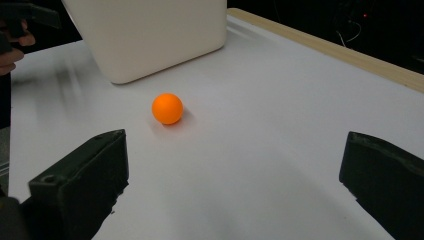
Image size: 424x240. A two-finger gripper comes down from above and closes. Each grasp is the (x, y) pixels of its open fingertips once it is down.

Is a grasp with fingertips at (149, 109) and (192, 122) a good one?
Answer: Yes

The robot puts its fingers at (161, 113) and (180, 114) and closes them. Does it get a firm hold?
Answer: No

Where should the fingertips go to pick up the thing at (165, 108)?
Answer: [[144, 111], [197, 122]]

